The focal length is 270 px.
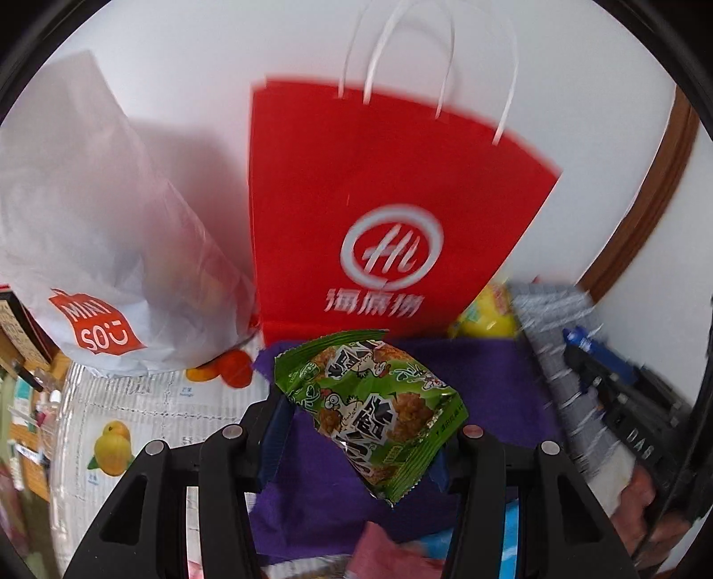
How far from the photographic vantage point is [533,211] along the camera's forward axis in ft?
0.612

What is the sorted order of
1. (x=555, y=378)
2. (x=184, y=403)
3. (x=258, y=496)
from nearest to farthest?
1. (x=258, y=496)
2. (x=184, y=403)
3. (x=555, y=378)

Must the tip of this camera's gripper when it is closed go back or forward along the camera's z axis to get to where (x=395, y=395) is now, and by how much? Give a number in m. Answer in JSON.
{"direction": "back", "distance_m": 0.045}

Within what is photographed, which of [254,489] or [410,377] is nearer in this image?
[254,489]

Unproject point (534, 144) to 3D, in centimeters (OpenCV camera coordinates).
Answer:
(23.3, -21.1, 24.2)

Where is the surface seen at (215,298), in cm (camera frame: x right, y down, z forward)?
(-13.0, -1.1, 24.0)

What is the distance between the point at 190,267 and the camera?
203 millimetres

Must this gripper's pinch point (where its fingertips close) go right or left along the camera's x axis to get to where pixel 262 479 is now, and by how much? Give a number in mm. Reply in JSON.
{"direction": "left", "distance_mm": 25}

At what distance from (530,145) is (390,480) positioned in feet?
1.247

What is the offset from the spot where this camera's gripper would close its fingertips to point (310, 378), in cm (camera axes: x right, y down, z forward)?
(-1.6, -0.8, -2.6)

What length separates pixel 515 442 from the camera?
26.9 centimetres

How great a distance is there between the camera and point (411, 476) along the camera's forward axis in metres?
0.078

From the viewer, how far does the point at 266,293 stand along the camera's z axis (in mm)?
244

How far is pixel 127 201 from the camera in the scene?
12.5cm

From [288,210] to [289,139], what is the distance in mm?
53

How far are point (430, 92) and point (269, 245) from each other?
0.713ft

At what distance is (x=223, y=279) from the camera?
0.830ft

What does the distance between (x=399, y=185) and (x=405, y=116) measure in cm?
5.1

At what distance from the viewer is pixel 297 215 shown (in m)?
0.185

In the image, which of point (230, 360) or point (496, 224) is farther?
point (230, 360)

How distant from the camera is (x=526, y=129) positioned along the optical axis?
0.746ft

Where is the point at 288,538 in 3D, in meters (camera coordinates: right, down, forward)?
(-0.049, 0.178, 0.153)

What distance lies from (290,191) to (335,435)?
0.492 ft

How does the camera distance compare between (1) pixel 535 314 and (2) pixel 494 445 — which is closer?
(2) pixel 494 445

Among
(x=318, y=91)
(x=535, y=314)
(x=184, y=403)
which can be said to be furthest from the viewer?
(x=535, y=314)

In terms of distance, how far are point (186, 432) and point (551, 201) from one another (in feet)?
1.865

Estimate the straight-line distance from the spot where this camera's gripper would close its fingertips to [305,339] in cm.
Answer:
17.2
